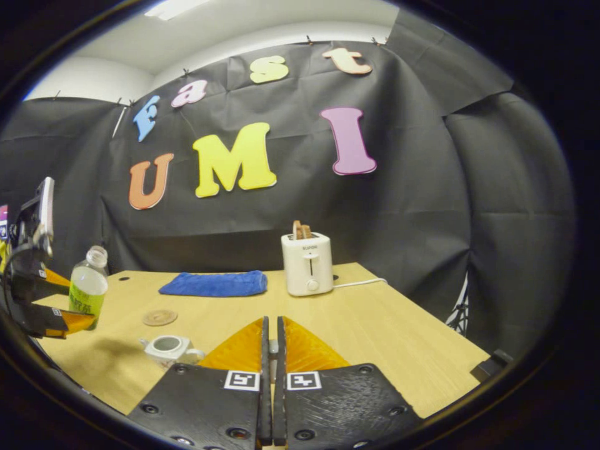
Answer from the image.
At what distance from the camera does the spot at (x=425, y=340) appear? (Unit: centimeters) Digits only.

22.0

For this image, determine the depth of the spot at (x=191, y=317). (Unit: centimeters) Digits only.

36.6

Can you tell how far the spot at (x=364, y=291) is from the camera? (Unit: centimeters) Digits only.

48.4

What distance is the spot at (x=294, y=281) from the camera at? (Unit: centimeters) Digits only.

50.2

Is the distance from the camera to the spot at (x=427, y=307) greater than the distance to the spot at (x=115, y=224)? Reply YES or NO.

NO.

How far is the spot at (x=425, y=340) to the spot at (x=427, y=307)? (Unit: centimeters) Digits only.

50.7

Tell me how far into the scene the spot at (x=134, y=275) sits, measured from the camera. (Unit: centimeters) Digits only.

66.9

